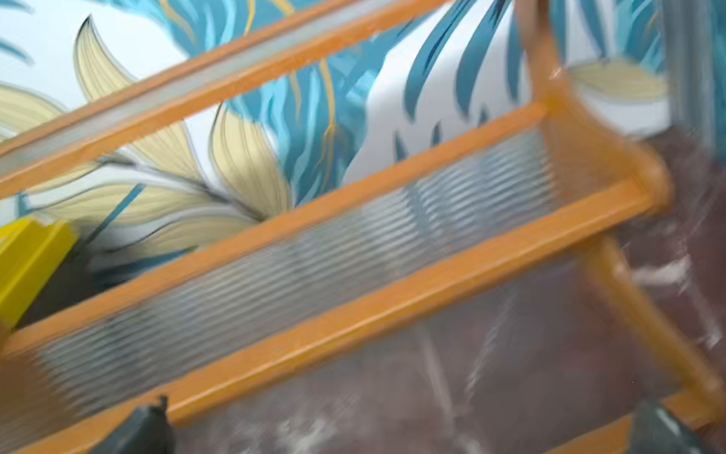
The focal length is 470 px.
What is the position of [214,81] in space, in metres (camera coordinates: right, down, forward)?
(-0.077, -0.072, 0.245)

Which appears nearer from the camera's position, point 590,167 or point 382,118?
point 590,167

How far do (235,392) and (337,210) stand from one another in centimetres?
14.4

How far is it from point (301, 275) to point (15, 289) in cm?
34.6

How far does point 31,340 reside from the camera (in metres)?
0.41

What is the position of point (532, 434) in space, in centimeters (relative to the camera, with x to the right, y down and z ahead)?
(12.4, 13.7, 35.5)

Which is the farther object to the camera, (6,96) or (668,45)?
(6,96)

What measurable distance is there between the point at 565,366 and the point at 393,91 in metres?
0.34

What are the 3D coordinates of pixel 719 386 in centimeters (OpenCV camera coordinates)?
(22.0, 9.0, 29.1)

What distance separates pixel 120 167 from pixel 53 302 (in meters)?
0.17

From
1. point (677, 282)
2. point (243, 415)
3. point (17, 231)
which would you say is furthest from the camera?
point (17, 231)

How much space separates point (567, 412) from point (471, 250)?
0.16m

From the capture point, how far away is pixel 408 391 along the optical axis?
423mm

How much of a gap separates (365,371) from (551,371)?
16.5 centimetres

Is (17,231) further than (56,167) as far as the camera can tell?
Yes

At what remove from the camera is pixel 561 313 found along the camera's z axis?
411 mm

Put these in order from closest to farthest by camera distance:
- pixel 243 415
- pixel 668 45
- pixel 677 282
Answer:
pixel 677 282, pixel 243 415, pixel 668 45

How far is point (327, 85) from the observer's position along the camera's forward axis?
561 mm

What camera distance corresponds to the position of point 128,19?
1.722ft

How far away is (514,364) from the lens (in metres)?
0.40

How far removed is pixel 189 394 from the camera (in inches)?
11.41

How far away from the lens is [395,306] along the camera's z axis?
0.905 feet

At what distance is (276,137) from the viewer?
0.60m
